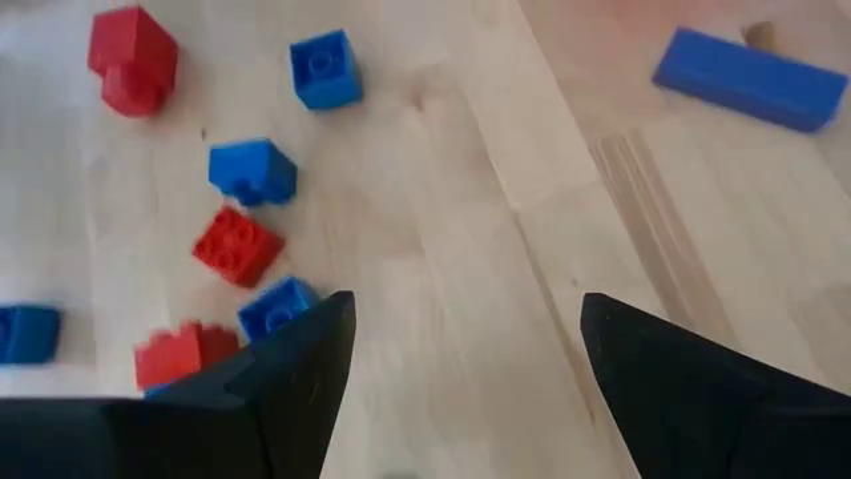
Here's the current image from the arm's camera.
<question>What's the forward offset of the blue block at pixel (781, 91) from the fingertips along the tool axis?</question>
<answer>about 10.8 cm</answer>
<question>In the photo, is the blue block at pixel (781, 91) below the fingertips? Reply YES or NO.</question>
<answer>NO</answer>
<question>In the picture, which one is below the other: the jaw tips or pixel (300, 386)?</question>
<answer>pixel (300, 386)</answer>
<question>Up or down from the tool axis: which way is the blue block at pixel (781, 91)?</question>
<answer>up</answer>
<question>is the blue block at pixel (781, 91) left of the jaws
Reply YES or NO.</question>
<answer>NO</answer>
